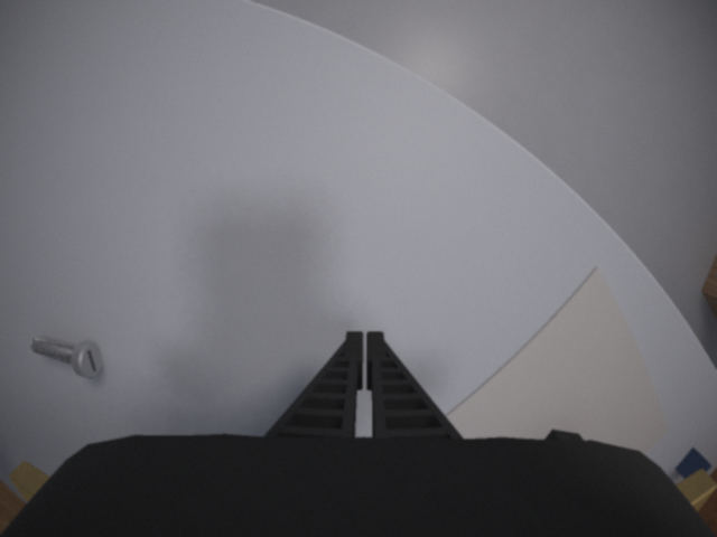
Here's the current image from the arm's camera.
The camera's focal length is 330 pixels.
Query: Length of the straight line joining the bolt at <81, 356> and point <208, 388> (metres)? Roughly is fine. Tell me briefly.
Result: Somewhere around 0.09 meters.
Query: Length of the straight line joining point <120, 420> and point <594, 93> (metres)? Roughly is fine. Tell me briefly.
Result: Somewhere around 1.22 meters.
Query: Length of the straight line joining point <602, 15> and point <211, 401> (metres)? Roughly is fine. Tell me briefly.
Result: Somewhere around 1.36 meters.
Query: Length of the straight line joining point <519, 192> and point <586, 314> (metres)? Roughly is fine. Tell me briefly.
Result: Somewhere around 0.09 meters.
